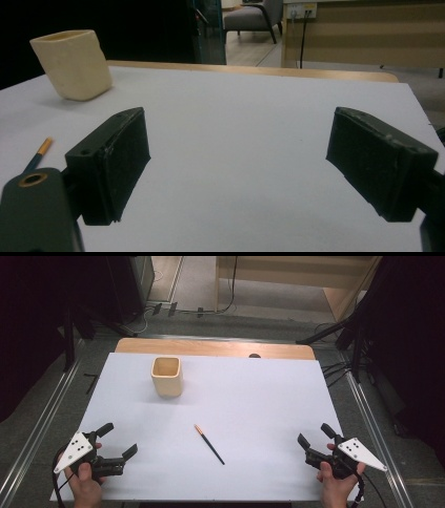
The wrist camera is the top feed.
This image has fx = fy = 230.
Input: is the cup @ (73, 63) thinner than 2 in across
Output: no
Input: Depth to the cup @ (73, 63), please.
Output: 38.3 cm, roughly.
